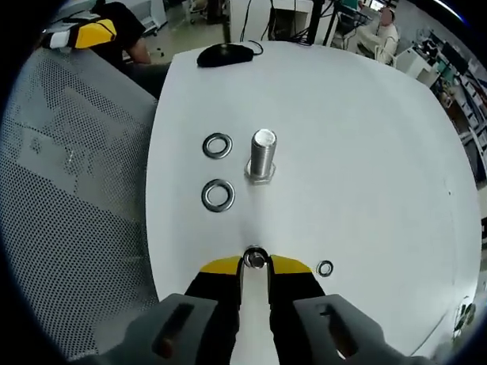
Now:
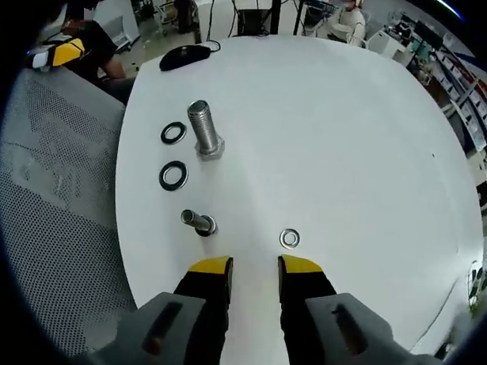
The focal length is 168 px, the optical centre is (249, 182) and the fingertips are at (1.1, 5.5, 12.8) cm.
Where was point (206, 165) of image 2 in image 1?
[254, 190]
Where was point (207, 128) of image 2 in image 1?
[268, 159]
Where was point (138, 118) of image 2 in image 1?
[174, 119]
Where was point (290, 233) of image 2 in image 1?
[326, 264]
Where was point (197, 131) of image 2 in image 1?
[256, 160]
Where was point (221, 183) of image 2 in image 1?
[268, 209]
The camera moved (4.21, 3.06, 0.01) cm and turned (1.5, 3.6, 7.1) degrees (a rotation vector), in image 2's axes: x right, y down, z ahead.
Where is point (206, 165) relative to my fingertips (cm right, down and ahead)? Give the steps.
In image 1: (254, 190)
Lens distortion: small
Without the rotation = (254, 190) rotated by (-1.5, -3.6, -7.1) degrees = (245, 194)
Disparity in x = 245 - 206 = 39 px
Pixels from centre = 245 - 249 = -4 px
Depth = (focal length × move right - pixels from centre × move ahead) / disparity = (168 × 4.21 - (-4) × 0.01) / 39 = (707.28 - (-0.04)) / 39 = 707.32 / 39 = 18.1 cm
Right of the camera = (x - centre x) × depth / focal length = (206 - 249) × 18.1 / 168 = -4.6 cm
Down from the camera = (y - centre y) × depth / focal length = (165 - 182) × 18.1 / 168 = -1.8 cm
From the fingertips = (right, down, depth) - fingertips = (-4.6, -1.8, 18.1) - (1.1, 5.5, 12.8) = (-5.7, -7.3, 5.3) cm
Would the fingertips close on that exact spot? no
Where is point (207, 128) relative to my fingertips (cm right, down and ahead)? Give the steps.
In image 1: (268, 159)
Lens distortion: small
Without the rotation = (268, 159) rotated by (-1.5, -3.6, -7.1) degrees = (255, 162)
Disparity in x = 255 - 207 = 48 px
Pixels from centre = 255 - 249 = 6 px
Depth = (focal length × move right - pixels from centre × move ahead) / disparity = (168 × 4.21 - 6 × 0.01) / 48 = (707.28 - 0.06) / 48 = 707.22 / 48 = 14.7 cm
Right of the camera ≈ -3.8 cm
Down from the camera ≈ -5.0 cm
From the fingertips = (right, down, depth) - fingertips = (-3.8, -5.0, 14.7) - (1.1, 5.5, 12.8) = (-4.9, -10.5, 1.9) cm
Would the fingertips close on that exact spot? no
